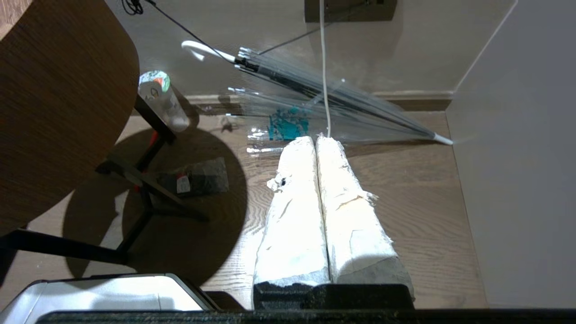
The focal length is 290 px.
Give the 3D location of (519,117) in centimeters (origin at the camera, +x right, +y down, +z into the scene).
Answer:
(43.1, -8.8, 54.2)

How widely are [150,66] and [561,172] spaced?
0.876 meters

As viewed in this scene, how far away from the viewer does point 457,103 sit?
2.556 feet

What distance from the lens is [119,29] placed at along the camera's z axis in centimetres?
37.4

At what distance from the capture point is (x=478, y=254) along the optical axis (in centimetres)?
69.4

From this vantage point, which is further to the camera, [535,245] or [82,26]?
[535,245]

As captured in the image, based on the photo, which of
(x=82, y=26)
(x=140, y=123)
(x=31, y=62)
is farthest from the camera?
(x=140, y=123)

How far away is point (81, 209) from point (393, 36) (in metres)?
0.939

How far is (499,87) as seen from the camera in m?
0.599

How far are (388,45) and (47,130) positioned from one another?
63.6cm

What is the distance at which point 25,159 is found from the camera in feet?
0.898

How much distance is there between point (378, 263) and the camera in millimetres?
73

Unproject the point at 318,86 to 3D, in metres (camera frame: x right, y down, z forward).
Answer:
(0.061, -0.176, 0.656)

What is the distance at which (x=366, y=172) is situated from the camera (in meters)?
0.799

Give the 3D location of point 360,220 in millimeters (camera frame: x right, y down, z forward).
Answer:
(20, 16, 83)

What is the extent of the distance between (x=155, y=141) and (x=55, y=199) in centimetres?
54.3

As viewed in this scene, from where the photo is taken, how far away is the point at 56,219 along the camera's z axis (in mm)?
811

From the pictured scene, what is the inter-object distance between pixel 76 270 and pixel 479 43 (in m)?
1.140

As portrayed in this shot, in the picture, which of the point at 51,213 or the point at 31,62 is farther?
the point at 51,213

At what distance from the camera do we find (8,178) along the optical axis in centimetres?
27.0

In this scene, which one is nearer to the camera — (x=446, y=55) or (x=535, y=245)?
(x=535, y=245)

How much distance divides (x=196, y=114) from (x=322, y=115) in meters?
0.435

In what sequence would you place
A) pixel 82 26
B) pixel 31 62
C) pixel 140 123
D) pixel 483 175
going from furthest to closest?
pixel 140 123
pixel 483 175
pixel 82 26
pixel 31 62
